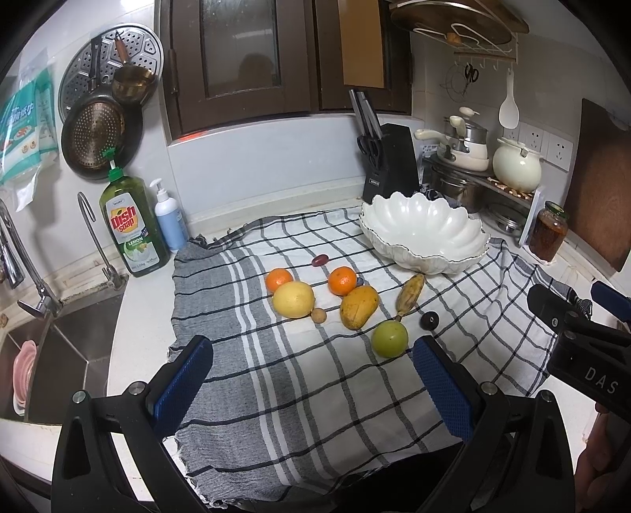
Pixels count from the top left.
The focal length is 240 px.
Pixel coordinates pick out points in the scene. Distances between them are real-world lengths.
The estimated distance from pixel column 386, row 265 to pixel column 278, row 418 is 0.333 m.
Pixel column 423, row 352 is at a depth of 0.096 m.
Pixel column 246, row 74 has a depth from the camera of 0.448 m.
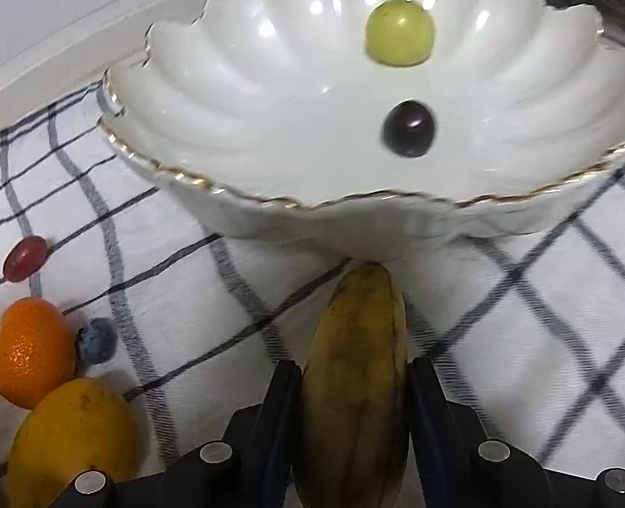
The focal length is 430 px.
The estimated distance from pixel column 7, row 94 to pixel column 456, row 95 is 0.425 m.
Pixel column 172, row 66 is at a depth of 0.242 m.
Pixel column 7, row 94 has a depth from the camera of 0.337 m.
